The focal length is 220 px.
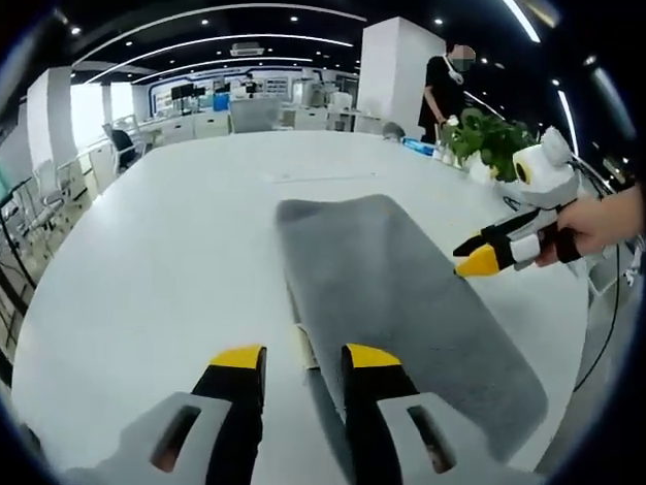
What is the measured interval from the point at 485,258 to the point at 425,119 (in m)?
1.726

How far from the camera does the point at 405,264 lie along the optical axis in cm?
21.1

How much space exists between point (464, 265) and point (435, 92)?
1.678 meters

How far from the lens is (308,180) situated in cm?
40.9

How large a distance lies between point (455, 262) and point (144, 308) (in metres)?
0.365

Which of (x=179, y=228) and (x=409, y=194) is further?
(x=409, y=194)

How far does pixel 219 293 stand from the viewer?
0.182 m

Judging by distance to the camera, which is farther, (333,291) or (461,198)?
(461,198)

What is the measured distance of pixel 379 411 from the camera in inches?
2.04

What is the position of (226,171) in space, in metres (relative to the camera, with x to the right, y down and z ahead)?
(-0.208, -0.155, 0.424)

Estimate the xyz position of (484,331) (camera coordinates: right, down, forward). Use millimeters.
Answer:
(154, 83, 152)

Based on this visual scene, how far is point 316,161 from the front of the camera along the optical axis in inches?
20.07

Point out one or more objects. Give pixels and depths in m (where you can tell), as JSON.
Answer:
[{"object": "person", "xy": [445, 89], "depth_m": 1.178}, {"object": "white desk", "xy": [166, 275], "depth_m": 0.188}, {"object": "potted plant", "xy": [491, 140]}, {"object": "gray towel", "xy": [388, 295], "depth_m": 0.181}]

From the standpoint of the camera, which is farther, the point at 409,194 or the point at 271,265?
the point at 409,194

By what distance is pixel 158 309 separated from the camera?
15.4 cm

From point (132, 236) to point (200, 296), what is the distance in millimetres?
180

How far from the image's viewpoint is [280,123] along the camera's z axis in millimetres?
2229

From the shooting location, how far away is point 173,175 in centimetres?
40.6
